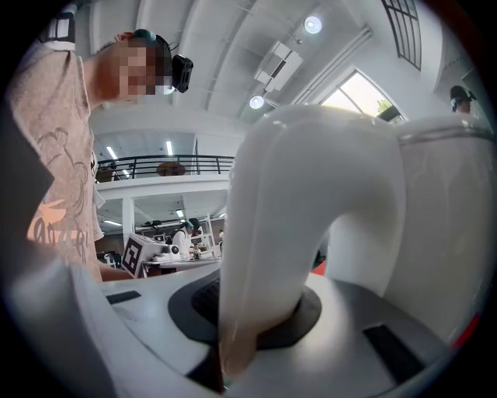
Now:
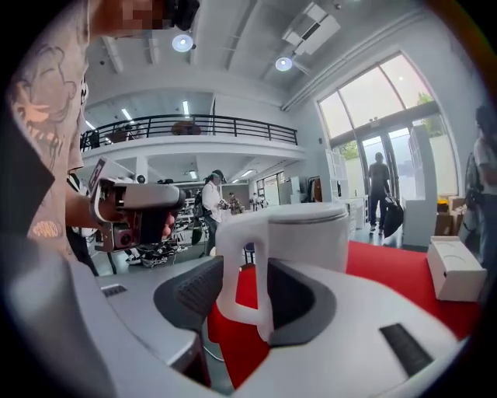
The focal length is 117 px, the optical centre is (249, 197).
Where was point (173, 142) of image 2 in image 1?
[159, 183]
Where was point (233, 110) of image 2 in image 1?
[214, 148]
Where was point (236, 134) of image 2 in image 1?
[220, 172]
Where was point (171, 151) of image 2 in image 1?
[157, 192]
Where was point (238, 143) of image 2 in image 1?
[222, 180]
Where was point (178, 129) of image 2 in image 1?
[163, 169]
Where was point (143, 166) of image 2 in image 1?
[129, 207]
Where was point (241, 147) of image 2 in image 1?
[225, 183]
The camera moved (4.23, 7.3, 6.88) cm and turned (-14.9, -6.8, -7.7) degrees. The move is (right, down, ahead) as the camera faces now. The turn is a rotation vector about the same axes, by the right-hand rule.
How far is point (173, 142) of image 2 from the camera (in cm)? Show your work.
In image 1: (159, 183)
Lens distortion: too large to triangulate
Depth by eye ≈ 225.4 cm
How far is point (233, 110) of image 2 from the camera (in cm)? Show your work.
In image 1: (214, 148)
Lens distortion: too large to triangulate
Depth by eye ≈ 307.5 cm
